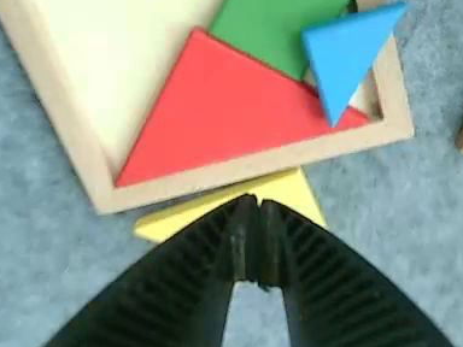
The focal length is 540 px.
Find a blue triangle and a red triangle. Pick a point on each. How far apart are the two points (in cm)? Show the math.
Blue triangle: at (344, 45), depth ~ 16.9 cm
Red triangle: at (223, 107), depth ~ 18.5 cm
Difference in the image plane ~ 4.4 cm
Depth difference = 18.5 - 16.9 = 1.6 cm
Distance = sqrt(difference in the image plane**2 + depth difference**2) = sqrt(4.4**2 + 1.6**2) = 4.7 cm
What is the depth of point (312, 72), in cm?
17.3
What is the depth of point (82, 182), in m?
0.203
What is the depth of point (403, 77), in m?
0.185
